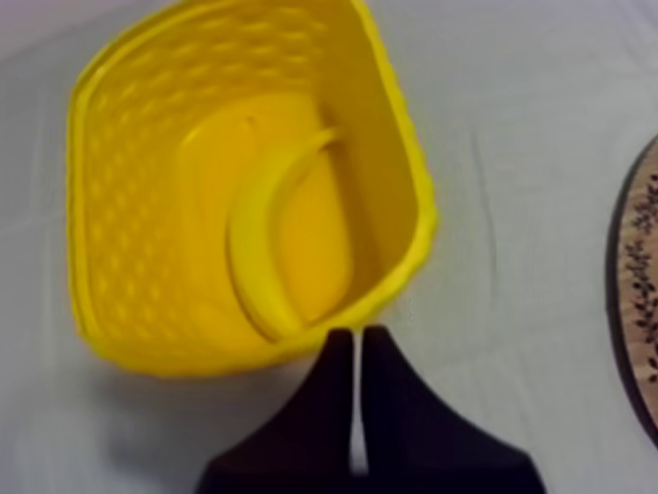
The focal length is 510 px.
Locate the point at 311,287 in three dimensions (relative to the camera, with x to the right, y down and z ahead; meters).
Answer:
(-0.011, 0.027, 0.339)

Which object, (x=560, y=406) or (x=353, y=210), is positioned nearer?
(x=560, y=406)

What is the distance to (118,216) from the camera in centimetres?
30.6

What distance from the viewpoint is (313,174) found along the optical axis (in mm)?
359

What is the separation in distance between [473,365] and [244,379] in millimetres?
149

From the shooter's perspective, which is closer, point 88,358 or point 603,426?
point 603,426

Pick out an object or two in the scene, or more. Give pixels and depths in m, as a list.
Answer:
- banana (267, 237): 0.347 m
- yellow basket (118, 159): 0.316 m

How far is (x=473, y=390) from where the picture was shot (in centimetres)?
30.5

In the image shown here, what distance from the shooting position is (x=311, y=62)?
0.336 m

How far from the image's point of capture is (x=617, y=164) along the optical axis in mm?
337

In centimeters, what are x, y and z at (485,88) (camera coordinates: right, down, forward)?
(12.2, -12.4, 37.2)

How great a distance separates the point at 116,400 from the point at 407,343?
209mm

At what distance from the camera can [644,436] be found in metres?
0.275

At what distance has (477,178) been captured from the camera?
35.0 cm

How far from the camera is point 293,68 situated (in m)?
0.345

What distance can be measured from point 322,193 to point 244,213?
0.056m

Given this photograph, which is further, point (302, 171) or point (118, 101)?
point (302, 171)

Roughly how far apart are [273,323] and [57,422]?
19.2cm
